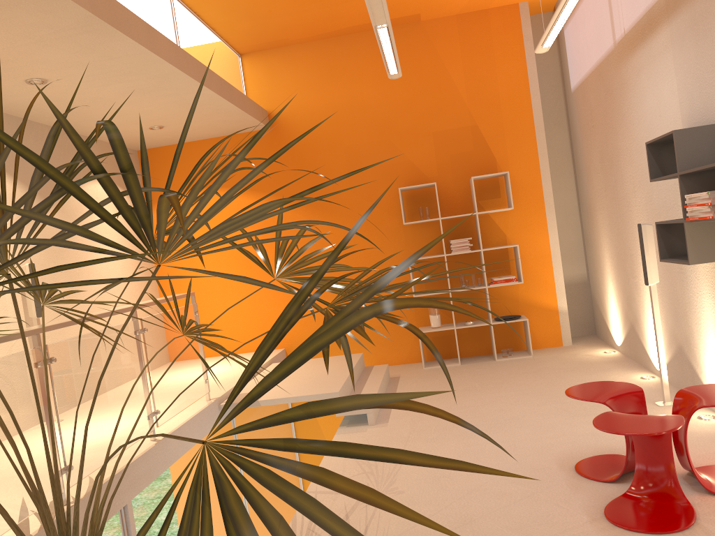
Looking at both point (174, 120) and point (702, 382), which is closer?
point (702, 382)

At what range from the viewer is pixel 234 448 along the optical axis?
1.11 metres

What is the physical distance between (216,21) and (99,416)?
168 inches

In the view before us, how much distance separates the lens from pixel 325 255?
298 cm

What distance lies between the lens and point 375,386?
222 inches

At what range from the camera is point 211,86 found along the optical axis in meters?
5.39

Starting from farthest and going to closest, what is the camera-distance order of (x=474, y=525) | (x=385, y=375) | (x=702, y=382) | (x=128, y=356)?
(x=385, y=375)
(x=702, y=382)
(x=128, y=356)
(x=474, y=525)

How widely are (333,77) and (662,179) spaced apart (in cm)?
427

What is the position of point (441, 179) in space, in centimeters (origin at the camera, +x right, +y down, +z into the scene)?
(96, -100, 704)

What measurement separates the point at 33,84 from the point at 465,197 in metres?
4.40

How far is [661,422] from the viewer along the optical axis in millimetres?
2809

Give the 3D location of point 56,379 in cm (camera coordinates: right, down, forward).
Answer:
(-152, 56, 313)

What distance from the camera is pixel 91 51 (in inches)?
161

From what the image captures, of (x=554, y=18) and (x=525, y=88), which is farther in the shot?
(x=525, y=88)

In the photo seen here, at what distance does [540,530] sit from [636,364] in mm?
3299

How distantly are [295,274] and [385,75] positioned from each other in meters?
4.86

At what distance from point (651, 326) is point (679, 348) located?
1.87 feet

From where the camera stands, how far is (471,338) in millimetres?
7093

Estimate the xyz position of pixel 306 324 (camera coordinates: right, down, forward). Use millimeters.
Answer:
(-608, 674, 7331)

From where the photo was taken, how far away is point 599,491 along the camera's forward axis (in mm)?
3211

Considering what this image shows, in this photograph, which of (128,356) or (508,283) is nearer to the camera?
(128,356)

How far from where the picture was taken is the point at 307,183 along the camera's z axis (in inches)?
285

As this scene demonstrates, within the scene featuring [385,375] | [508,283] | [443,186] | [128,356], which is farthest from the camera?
[443,186]
